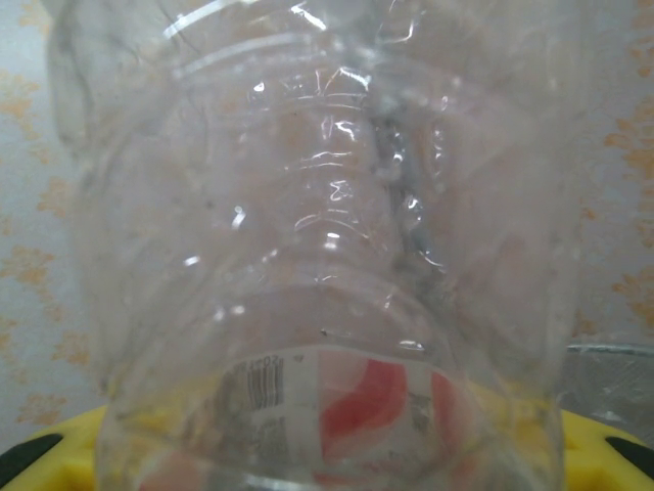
The picture puts the spot at pixel (x=615, y=321) at a depth of 13.1 in.
From the viewpoint of this photo, the spot at pixel (x=50, y=228) is 18.8 in away.
Relative to the camera, the spot at pixel (x=25, y=39) sits at a depth of 16.6 in.
The spot at pixel (x=598, y=268) appears at a camera distance of 12.9 in.
Measured from the camera, the closer of the spot at pixel (x=32, y=373) and the spot at pixel (x=587, y=279) is the spot at pixel (x=587, y=279).
Going straight from the spot at pixel (x=615, y=321) to the spot at pixel (x=32, y=373) covers 25.8 in.
The range from the camera to the spot at pixel (x=67, y=286) is 19.6 in.
